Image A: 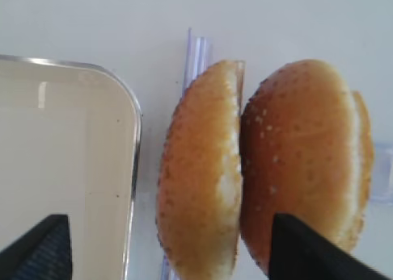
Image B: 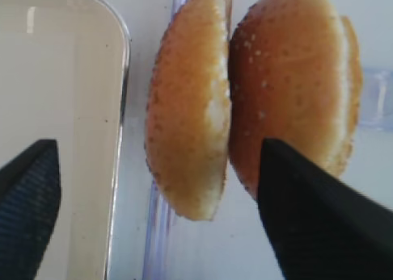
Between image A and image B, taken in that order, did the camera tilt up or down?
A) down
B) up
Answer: A
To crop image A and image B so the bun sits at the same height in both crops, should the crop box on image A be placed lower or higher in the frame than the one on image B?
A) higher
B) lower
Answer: B
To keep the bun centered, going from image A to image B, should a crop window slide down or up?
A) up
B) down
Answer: A
